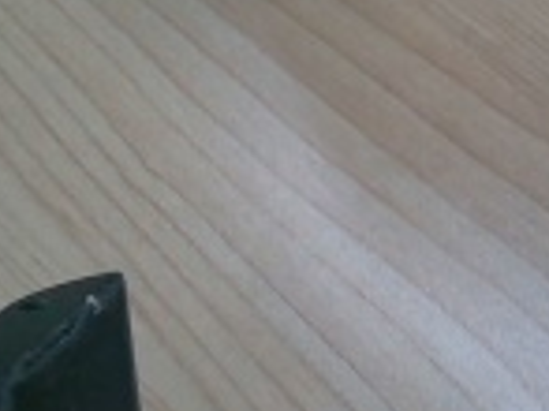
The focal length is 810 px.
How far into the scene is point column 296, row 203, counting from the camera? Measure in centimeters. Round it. 16 centimeters
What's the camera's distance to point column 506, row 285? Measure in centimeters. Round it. 14 centimeters
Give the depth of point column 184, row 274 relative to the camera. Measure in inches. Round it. 6 inches
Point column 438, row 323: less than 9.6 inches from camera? yes
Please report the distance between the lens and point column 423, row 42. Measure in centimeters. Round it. 17 centimeters
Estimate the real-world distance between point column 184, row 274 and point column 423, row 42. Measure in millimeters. 69 millimeters
